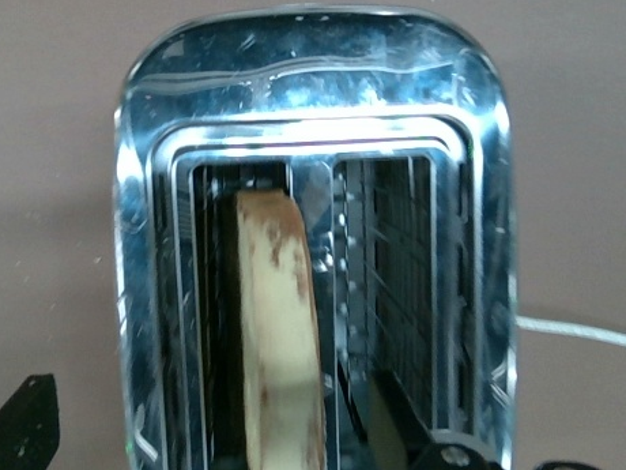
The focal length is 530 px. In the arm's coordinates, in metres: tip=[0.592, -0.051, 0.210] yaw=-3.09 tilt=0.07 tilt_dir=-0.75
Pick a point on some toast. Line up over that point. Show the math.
Toast: at (282, 353)
Going straight down, the gripper lands at: (226, 329)
Gap right in the image ≈ 0.021 m
Gap up in the image ≈ 0.013 m, ignoring height (the point only appears below the landing spot because of the viewpoint)
Image right, in the arm's axes = (cos(yaw), sin(yaw)) = (cos(-3.09), sin(-3.09)) = (-0.999, -0.052)
Image up, in the arm's axes = (-sin(yaw), cos(yaw)) = (0.052, -0.999)
Move = gap right · image right + gap up · image up = 0.021 · (-0.999, -0.052) + 0.013 · (0.052, -0.999) = (-0.020, -0.014) m
Target = tip + move = (0.592, -0.051) + (-0.020, -0.014) = (0.572, -0.065) m
Length of the move = √((-0.020)² + (-0.014)²) = 0.024 m
Already lined up (within 0.02 m)? 0.024 ≥ 0.02, so no
